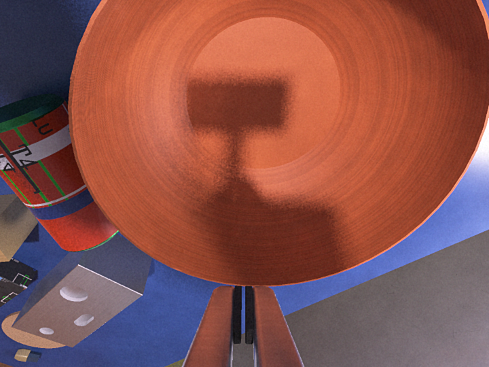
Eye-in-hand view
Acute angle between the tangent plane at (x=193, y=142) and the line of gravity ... 50 deg
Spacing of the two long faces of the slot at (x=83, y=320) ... 14 mm
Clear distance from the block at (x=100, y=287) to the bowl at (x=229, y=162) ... 107 mm
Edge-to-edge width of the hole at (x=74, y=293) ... 27 mm
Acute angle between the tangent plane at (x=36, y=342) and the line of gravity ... 90 deg
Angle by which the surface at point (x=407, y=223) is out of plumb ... 1 deg
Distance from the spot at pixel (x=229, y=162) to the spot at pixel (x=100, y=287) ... 184 mm
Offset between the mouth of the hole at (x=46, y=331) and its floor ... 3 mm
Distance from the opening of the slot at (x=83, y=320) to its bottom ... 6 mm
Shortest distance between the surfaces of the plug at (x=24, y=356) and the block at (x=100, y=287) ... 161 mm
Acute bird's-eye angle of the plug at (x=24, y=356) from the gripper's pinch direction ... 30 deg
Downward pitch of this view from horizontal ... 54 deg
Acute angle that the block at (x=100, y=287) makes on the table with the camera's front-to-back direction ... 51 deg
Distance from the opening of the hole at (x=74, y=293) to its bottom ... 4 mm
